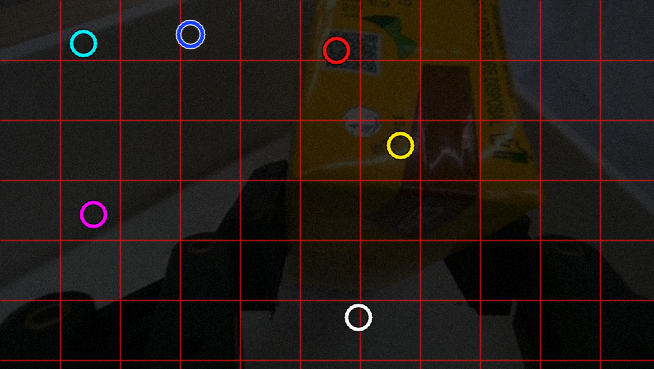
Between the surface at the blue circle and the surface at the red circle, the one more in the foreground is the surface at the red circle.
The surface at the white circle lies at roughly 14.2 cm from the camera.
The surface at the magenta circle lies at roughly 13.8 cm from the camera.
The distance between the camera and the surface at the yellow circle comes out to 5.9 cm.
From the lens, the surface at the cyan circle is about 9.1 cm away.
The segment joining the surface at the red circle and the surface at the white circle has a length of 11.4 cm.
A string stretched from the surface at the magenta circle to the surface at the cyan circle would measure 7.6 cm.
